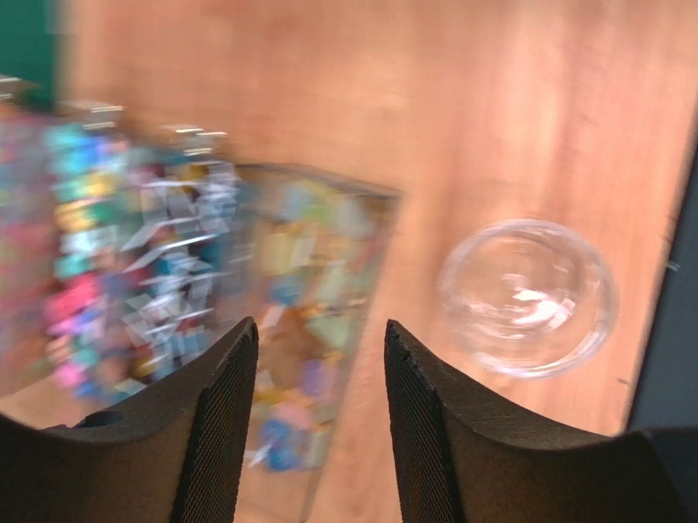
- I'd like to know the distance between the surface at (40, 465) and the surface at (669, 187).
- 33.4 centimeters.
- Give me the range from the camera to the surface at (620, 71).
- 28.5 centimeters.
- How far is it from the surface at (313, 469) over to the surface at (620, 71)?
- 34.8 centimeters.
- Report the depth value at the surface at (40, 465).
- 3.7 centimeters.
- camera to the surface at (683, 103) distance pls
- 28.0 centimeters.
- So is the surface at (1, 237) further from the camera than 60 centimeters, would you say?
- Nope.
- Work out which of the surface at (313, 469) and the surface at (669, 187) is closer to the camera.
- The surface at (669, 187).
- Could you tell me how far apart the surface at (291, 423) and the surface at (1, 237) really are?
- 28.7 centimeters.
